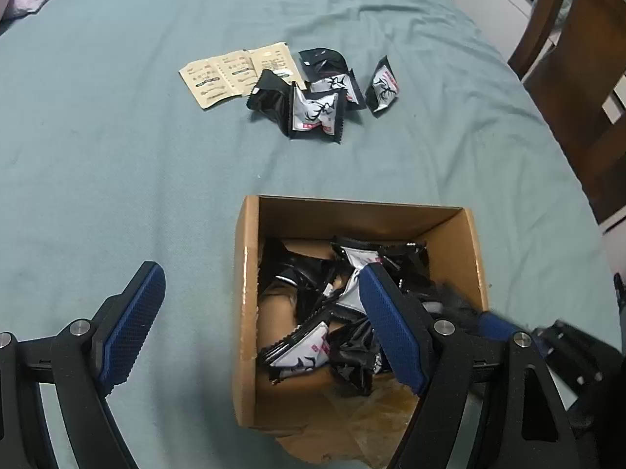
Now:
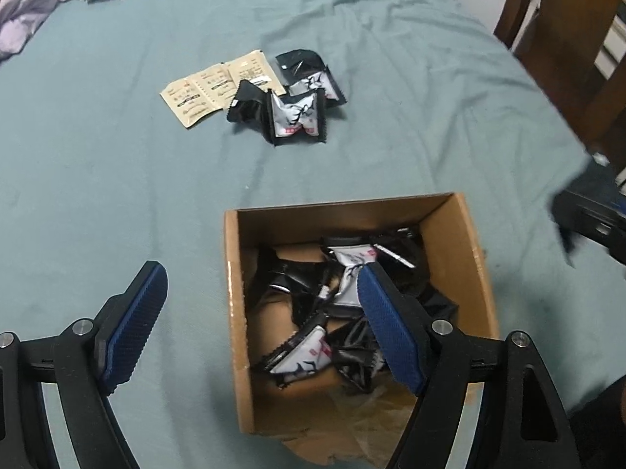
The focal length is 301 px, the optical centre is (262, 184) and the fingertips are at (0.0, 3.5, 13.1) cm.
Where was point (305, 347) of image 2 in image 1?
[307, 343]
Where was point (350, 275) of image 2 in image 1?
[357, 277]
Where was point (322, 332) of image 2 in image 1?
[326, 329]
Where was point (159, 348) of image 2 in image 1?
[153, 331]
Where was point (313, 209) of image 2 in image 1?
[331, 204]
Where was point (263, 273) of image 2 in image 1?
[269, 265]
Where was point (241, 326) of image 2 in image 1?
[252, 315]
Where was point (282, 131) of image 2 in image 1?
[300, 126]
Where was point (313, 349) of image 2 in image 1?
[315, 346]
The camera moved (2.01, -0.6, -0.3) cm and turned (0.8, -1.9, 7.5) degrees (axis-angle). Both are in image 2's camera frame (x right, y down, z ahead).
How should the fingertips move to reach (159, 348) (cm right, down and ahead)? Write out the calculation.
In image 1: (153, 331)
Lens distortion: too large to triangulate
Depth ≈ 20.1 cm
Right of the camera ≈ -8.1 cm
Down from the camera ≈ 12.9 cm
Offset = (right, down, depth) − fingertips = (-8.1, 12.9, 20.1) − (0.0, 3.5, 13.1) = (-8.1, 9.4, 7.0) cm
Between the fingers? no
